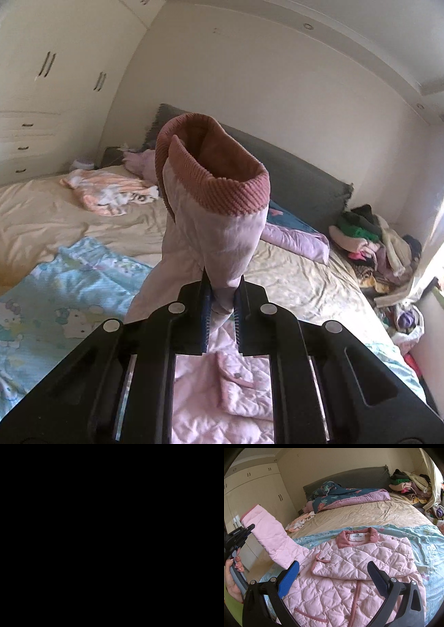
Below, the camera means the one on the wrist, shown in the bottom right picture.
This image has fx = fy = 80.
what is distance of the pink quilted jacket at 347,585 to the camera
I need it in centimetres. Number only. 26.4
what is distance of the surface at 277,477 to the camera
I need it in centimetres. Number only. 171.6
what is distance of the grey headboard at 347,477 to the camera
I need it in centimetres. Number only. 147.7
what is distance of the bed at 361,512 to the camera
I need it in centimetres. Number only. 78.7
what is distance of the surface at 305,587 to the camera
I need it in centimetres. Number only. 29.7
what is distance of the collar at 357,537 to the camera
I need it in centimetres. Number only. 46.8
